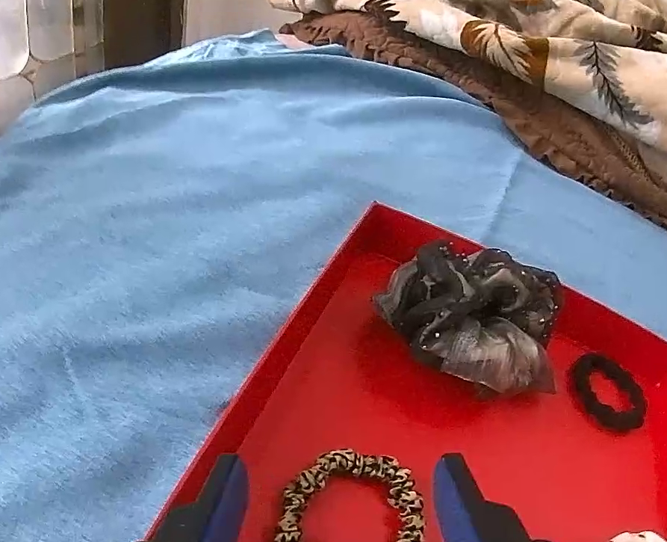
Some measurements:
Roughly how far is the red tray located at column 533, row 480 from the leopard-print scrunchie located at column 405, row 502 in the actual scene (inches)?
Estimated: 2.9 inches.
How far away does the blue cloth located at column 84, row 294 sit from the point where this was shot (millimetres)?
The depth is 227 millimetres.
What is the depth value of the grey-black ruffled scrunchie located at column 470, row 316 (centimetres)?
Looks like 20.7 centimetres.
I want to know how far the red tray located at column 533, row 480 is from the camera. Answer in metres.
About 0.183 metres from the camera.
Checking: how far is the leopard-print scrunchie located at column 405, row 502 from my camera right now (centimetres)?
Somewhere near 15.7 centimetres.
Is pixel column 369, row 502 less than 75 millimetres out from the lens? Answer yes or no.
No
